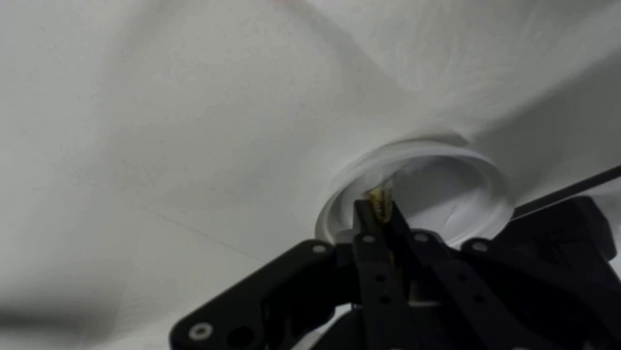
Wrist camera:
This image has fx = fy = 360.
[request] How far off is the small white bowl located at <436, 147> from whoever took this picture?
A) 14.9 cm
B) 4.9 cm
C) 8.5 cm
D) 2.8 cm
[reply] A) 14.9 cm
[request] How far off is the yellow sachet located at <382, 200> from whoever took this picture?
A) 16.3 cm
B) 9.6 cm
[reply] A) 16.3 cm
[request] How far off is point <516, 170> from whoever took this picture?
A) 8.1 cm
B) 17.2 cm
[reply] B) 17.2 cm
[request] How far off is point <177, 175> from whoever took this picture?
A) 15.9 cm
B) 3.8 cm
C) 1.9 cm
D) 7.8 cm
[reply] A) 15.9 cm
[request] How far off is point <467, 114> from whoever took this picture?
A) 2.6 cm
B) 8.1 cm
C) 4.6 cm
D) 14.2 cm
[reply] D) 14.2 cm
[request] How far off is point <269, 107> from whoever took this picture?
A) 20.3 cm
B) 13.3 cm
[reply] B) 13.3 cm
